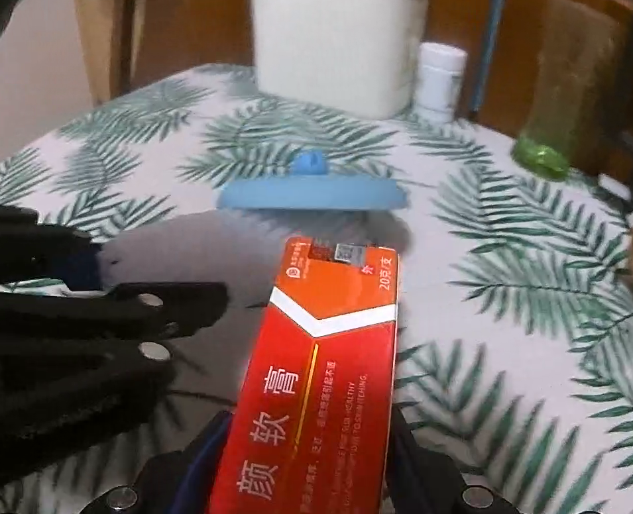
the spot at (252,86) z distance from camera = 418 mm
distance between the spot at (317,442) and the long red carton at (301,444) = 4 mm
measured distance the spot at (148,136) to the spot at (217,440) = 302 mm
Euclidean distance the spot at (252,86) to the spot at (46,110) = 1621 mm
